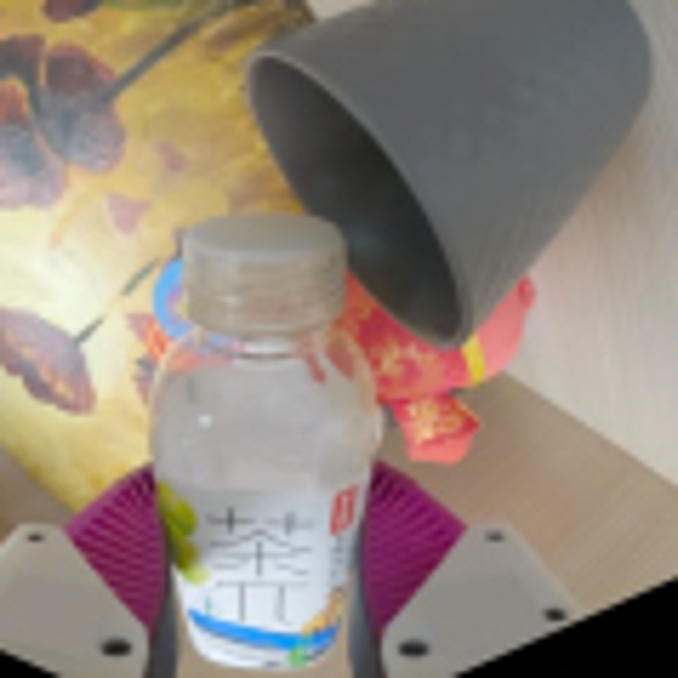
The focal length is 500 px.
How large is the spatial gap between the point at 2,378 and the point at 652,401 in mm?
449

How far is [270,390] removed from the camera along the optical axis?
0.10 metres

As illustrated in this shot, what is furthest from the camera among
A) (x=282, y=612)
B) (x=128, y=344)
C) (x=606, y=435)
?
(x=128, y=344)

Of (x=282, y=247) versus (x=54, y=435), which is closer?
(x=282, y=247)

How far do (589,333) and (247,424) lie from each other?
0.23 metres

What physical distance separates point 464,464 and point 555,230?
0.28m

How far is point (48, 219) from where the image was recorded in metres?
0.28

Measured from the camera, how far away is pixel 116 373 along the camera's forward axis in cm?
34.6

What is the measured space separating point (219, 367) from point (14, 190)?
267 millimetres

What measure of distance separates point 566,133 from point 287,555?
116 mm

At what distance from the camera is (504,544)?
0.338 ft

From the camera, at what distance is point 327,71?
80 millimetres

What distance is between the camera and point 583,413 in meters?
0.32

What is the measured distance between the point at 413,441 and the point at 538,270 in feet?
0.41

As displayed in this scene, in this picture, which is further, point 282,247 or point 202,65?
point 202,65

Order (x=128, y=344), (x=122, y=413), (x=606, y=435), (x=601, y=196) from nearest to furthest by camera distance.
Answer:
(x=601, y=196) < (x=606, y=435) < (x=128, y=344) < (x=122, y=413)

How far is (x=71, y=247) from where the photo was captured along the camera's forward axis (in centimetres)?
29.5

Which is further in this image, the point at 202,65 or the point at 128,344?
the point at 128,344

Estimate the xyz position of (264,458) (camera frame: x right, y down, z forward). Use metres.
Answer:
(-0.015, 0.026, 0.104)

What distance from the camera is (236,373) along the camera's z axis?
0.346 feet

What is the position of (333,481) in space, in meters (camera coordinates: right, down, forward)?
(0.000, 0.032, 0.109)

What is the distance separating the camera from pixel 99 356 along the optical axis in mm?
337

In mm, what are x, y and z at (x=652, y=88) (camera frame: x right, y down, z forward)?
(107, -73, 121)
